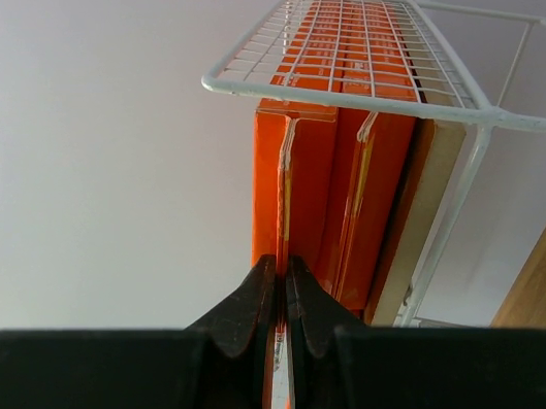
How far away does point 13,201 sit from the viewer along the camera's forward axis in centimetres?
43.7

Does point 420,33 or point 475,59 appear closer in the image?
point 420,33

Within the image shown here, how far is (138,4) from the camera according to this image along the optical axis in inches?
12.32

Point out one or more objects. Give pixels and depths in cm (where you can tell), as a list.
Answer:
- orange pack [311, 182]: 12.9 cm
- wire mesh [367, 43]

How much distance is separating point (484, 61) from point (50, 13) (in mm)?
340

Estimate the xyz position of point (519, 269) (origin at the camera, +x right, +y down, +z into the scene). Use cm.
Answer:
(23.9, 6.3, 38.4)

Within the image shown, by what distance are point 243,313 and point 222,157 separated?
11.66 inches

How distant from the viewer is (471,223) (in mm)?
376

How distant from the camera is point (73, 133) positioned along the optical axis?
0.383 m

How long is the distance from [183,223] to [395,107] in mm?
342

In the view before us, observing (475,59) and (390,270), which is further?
(475,59)

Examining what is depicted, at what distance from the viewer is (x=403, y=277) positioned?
14.4 cm

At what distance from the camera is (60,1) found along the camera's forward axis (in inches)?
12.57

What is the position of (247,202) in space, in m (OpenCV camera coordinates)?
(-0.025, -0.002, 0.398)

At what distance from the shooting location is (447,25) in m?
0.290

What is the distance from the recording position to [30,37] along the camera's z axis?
1.110 feet

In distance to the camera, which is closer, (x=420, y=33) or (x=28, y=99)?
(x=420, y=33)

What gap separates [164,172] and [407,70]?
295mm
